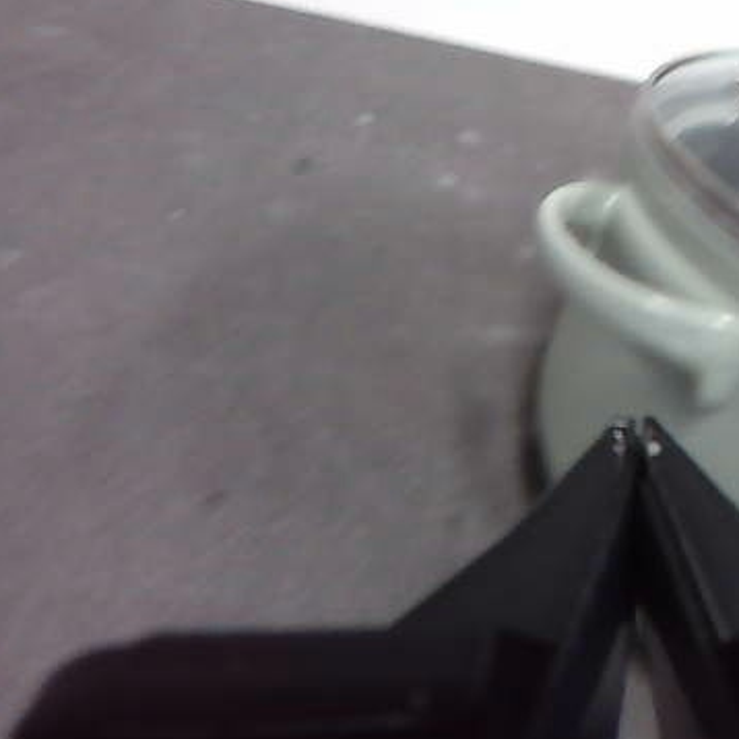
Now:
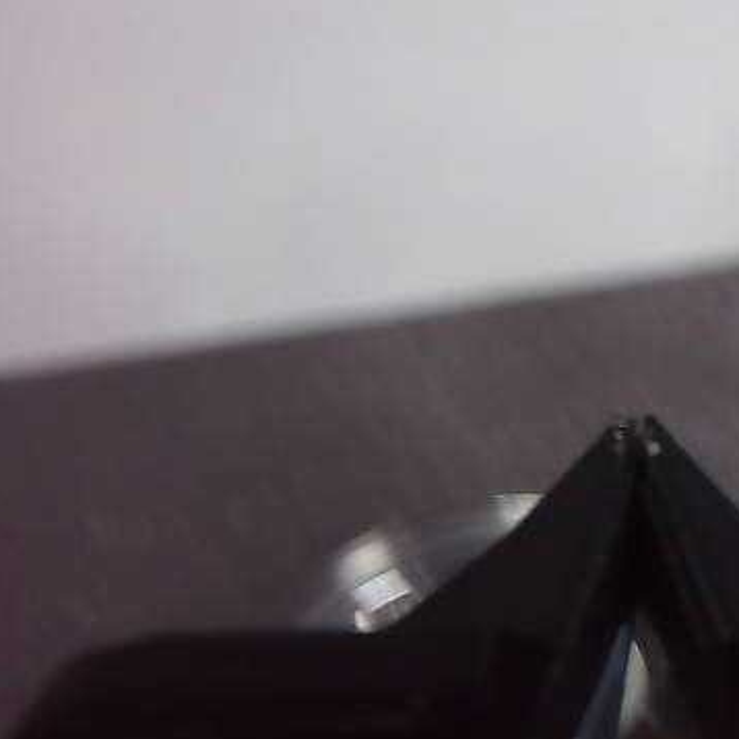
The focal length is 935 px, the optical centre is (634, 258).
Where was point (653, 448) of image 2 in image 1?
on the gripper
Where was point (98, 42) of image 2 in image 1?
out of view
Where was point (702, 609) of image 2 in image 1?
on the gripper
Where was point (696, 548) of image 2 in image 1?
on the gripper
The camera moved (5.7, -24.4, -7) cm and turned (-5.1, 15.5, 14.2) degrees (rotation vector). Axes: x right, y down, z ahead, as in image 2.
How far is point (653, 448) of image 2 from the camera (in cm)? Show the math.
In image 1: it moves with the camera, so can't triangulate
Depth ≈ 11.9 cm
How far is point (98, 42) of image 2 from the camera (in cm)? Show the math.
In image 1: out of view, so can't triangulate
Depth ≈ 66.0 cm
